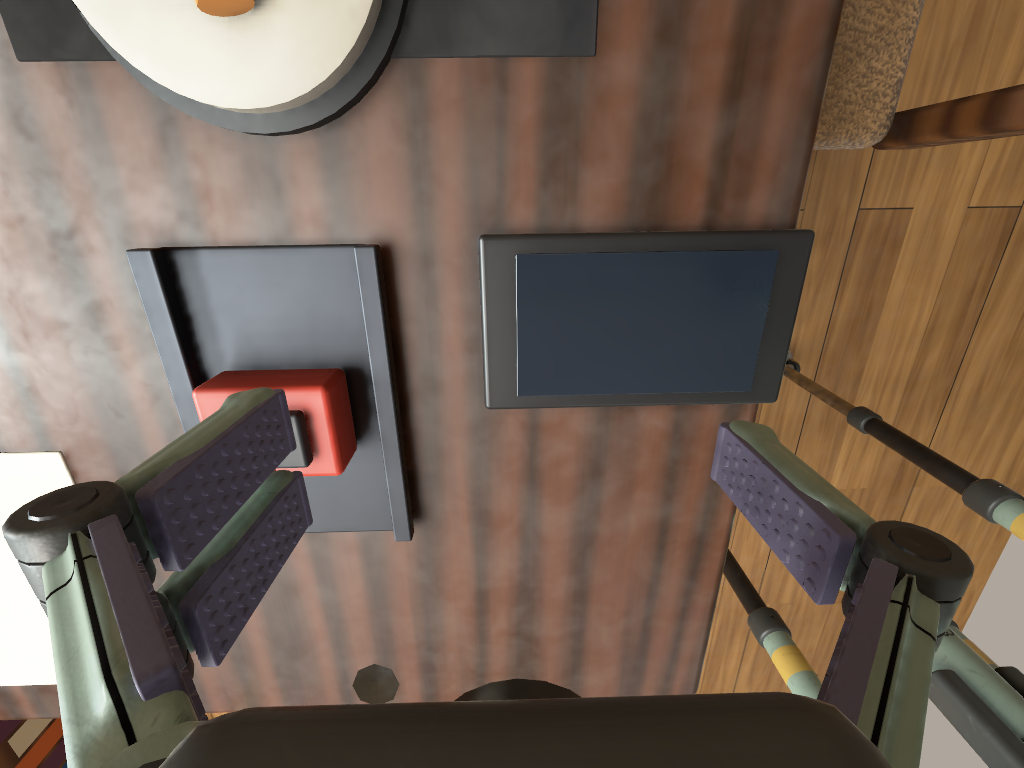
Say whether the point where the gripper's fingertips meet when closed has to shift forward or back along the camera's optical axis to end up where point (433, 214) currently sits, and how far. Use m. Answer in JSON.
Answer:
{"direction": "forward", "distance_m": 0.170}

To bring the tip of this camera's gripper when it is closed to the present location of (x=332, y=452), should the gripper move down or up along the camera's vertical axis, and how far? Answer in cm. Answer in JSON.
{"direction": "down", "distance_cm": 2.7}

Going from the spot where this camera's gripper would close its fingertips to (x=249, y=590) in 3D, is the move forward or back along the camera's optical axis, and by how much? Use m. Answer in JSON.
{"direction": "back", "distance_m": 0.026}

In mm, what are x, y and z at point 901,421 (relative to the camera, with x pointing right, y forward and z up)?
(1101, 1269, -106)

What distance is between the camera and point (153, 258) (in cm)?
28.8

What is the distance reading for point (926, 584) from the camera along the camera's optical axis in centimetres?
7.5

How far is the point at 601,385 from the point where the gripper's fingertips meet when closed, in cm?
21.9

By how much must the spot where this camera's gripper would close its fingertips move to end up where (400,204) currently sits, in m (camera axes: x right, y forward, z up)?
(-0.073, 0.167, 0.139)

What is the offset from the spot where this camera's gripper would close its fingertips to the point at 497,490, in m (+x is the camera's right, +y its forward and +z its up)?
(-0.011, 0.254, -0.071)

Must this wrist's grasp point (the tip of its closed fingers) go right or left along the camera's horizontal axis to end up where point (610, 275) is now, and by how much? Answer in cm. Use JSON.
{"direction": "right", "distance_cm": 6.9}

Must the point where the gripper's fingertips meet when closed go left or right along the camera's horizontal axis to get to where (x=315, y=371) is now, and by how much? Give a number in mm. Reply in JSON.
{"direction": "left", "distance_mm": 139}

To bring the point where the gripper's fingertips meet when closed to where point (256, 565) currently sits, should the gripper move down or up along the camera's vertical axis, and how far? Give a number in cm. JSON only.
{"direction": "down", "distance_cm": 2.3}

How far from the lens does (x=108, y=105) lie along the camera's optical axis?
0.273m

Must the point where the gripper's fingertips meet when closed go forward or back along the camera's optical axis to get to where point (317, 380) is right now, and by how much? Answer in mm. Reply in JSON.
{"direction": "forward", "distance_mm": 172}

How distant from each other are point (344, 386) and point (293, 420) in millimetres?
47

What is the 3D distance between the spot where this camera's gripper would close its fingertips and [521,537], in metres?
0.298

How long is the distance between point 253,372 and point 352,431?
8.0 centimetres

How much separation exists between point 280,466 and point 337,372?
0.073 metres

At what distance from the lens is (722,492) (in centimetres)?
39.2

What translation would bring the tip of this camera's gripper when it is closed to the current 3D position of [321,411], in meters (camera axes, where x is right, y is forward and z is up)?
(-0.126, 0.167, 0.002)
